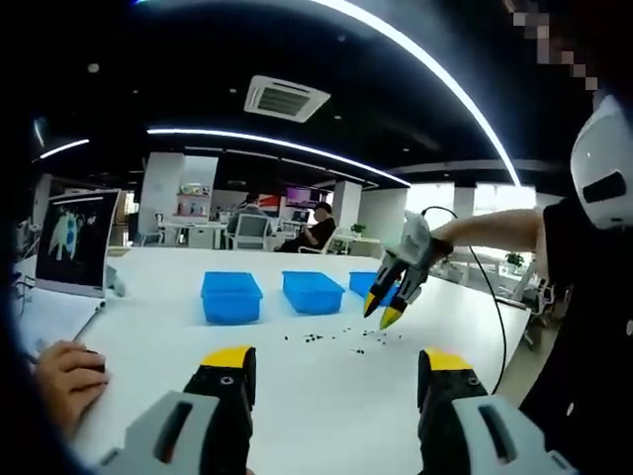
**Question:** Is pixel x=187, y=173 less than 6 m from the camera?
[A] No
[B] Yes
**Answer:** [B] Yes

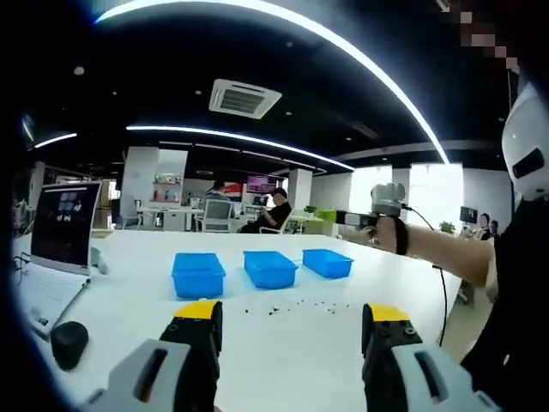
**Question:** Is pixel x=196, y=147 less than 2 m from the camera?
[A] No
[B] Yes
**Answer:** [A] No

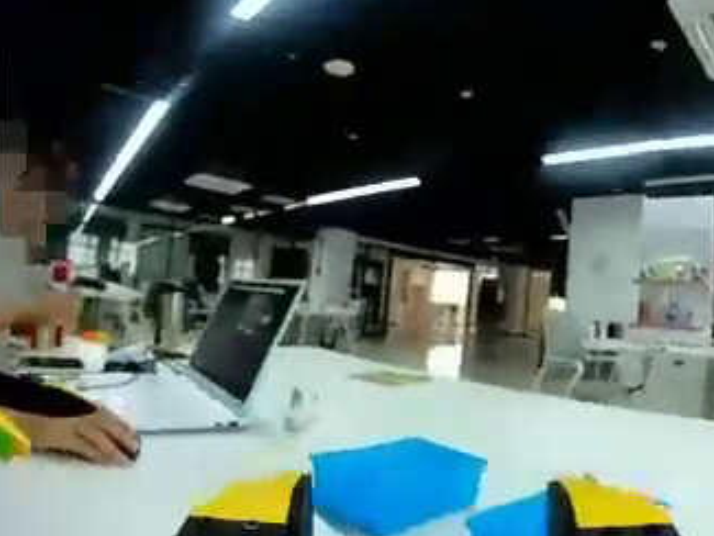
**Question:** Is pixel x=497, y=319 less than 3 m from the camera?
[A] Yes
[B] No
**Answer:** [B] No

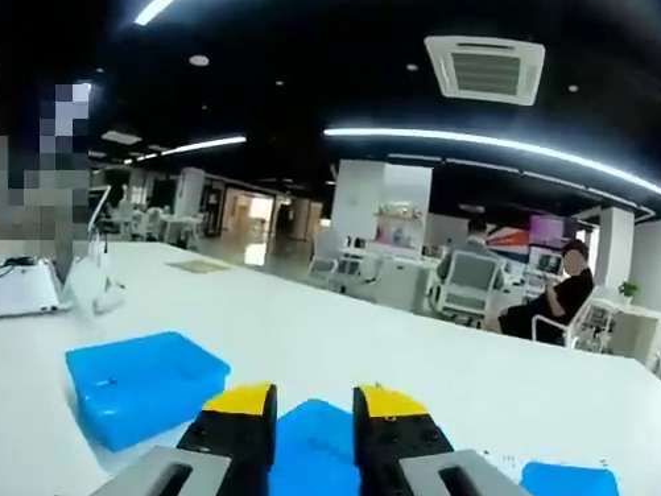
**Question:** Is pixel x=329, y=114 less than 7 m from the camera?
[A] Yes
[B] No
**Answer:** [A] Yes

